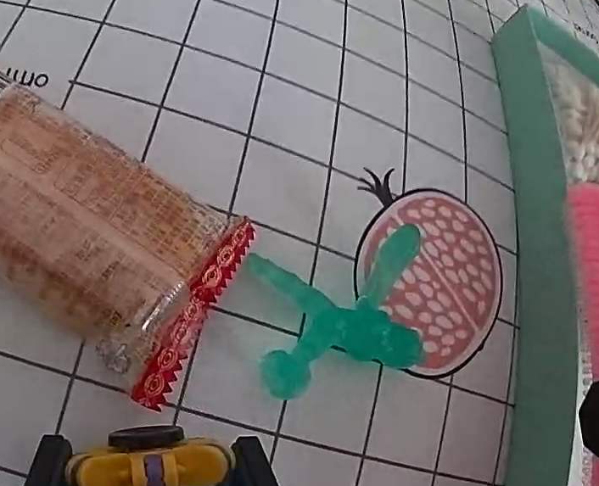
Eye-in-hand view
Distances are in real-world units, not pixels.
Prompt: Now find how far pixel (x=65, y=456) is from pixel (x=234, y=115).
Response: 0.117m

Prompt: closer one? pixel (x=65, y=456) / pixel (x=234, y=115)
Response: pixel (x=65, y=456)

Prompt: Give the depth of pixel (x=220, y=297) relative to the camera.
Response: 0.145m

